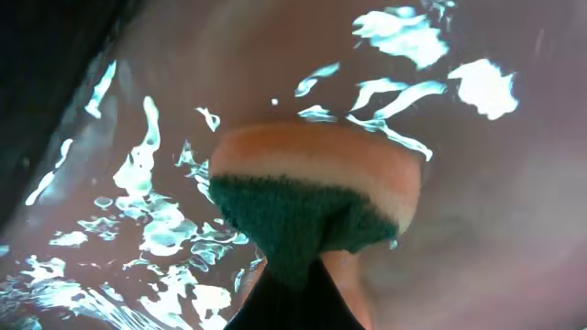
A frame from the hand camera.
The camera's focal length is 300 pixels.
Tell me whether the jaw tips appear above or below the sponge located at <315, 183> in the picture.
Below.
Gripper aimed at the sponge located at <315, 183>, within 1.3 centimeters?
No.
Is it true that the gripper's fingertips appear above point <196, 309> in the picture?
Yes.
